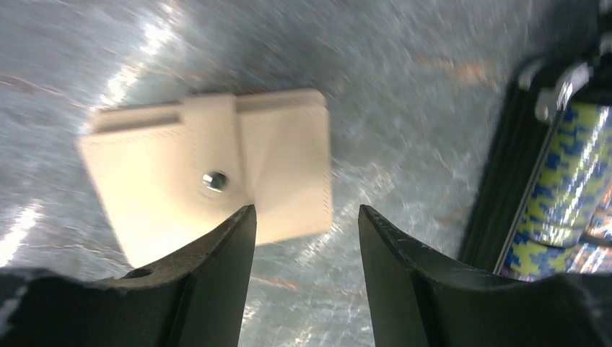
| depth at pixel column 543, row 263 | 188 mm |
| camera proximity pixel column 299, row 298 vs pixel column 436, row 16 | pixel column 436, row 16 |
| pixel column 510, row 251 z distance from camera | 194 mm |
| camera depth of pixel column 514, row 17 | 160 mm |
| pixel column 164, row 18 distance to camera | 124 mm |
